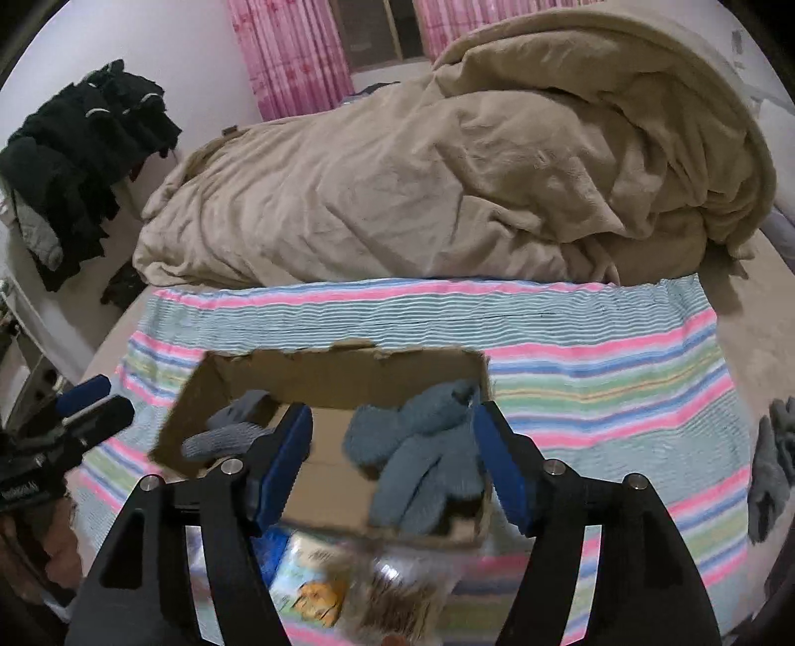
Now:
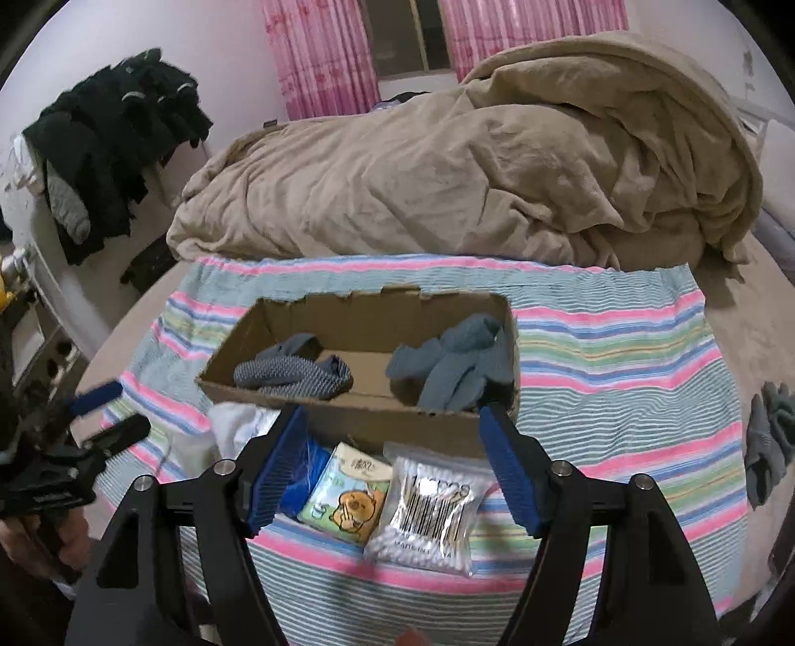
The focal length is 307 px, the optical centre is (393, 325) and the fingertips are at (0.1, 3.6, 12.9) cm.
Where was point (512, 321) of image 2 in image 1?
[489, 380]
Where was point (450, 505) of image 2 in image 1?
[414, 603]
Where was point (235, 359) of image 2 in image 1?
[182, 433]
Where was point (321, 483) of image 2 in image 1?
[279, 574]
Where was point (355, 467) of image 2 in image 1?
[312, 559]
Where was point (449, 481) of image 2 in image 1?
[413, 579]
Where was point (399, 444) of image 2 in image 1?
[356, 539]
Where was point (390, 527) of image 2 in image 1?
[354, 620]
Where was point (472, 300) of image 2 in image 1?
[440, 359]
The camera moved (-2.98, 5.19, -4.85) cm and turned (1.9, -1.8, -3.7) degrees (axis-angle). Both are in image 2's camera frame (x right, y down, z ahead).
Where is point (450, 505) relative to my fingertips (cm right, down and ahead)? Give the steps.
Match in image 1: (414, 603)
Lens distortion: too large to triangulate
Depth by eye ≈ 16.2 cm
Right of the camera ≈ 3.5 cm
Down from the camera ≈ 11.0 cm
Offset = (right, down, depth) − fingertips = (3.5, 11.0, 16.2) − (0.1, 3.6, 12.9) = (3.4, 7.4, 3.3) cm
Between the fingers? no
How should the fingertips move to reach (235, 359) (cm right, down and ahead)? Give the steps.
Match in image 1: (182, 433)
Lens distortion: too large to triangulate
Depth by eye ≈ 26.9 cm
Right of the camera ≈ -15.4 cm
Down from the camera ≈ 3.3 cm
Offset = (right, down, depth) − fingertips = (-15.4, 3.3, 26.9) − (0.1, 3.6, 12.9) = (-15.5, -0.3, 14.0) cm
Between the fingers? no
